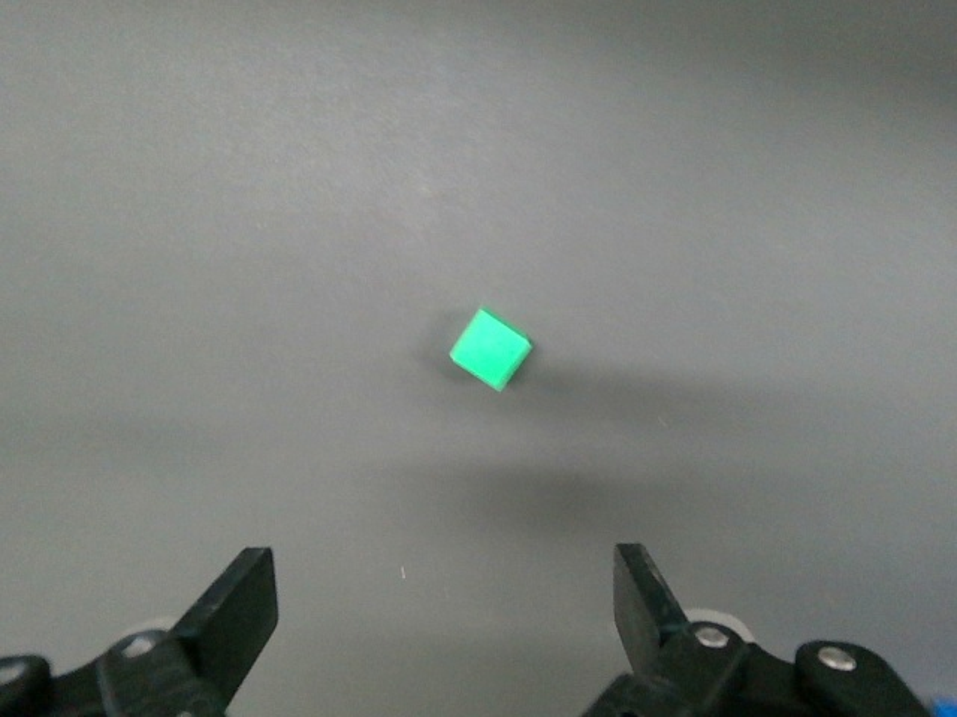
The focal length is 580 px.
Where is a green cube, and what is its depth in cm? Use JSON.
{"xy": [489, 350], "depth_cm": 35.4}
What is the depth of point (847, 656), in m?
0.10
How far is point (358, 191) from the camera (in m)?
0.37
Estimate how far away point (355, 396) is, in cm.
39.0
